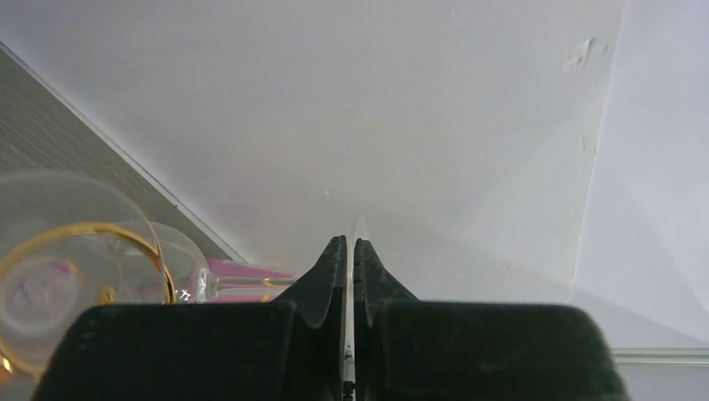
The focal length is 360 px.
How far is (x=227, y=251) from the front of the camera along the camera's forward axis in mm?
660

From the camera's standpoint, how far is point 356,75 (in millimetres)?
388

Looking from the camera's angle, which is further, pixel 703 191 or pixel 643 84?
pixel 703 191

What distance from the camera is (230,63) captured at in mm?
389

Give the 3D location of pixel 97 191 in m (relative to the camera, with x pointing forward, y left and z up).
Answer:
(0.454, 0.326, 0.012)

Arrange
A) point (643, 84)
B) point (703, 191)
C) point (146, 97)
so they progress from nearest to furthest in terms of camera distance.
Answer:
point (643, 84) → point (146, 97) → point (703, 191)

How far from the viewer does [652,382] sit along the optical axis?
32.32 inches

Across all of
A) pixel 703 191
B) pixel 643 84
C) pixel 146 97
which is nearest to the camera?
pixel 643 84

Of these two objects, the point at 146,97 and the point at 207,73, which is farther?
the point at 146,97

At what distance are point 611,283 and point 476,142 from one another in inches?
17.45

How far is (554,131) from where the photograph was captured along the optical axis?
42.5 centimetres

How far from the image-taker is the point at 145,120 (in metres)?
0.461

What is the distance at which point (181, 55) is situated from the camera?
0.386 m

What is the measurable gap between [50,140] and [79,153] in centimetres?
3.2

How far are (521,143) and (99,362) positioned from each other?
47.7 cm

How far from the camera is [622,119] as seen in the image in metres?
0.408

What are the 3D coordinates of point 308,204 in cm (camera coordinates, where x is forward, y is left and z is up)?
(56.1, 7.1, -0.5)

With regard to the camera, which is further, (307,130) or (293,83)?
(307,130)

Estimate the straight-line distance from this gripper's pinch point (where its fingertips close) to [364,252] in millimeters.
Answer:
29

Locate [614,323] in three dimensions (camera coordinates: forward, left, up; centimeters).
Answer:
(76.1, -55.5, -26.1)

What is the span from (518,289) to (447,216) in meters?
0.270

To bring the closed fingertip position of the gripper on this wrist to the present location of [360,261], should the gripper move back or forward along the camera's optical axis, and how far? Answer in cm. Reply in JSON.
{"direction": "back", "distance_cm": 3.7}

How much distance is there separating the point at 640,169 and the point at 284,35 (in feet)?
1.524

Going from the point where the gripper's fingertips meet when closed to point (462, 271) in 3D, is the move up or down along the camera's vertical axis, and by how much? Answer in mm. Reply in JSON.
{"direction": "down", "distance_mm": 113}

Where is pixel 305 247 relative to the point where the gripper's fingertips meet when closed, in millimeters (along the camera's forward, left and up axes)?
(508, 85, -66)

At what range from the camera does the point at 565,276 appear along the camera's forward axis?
0.650 m

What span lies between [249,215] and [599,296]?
2.205 feet
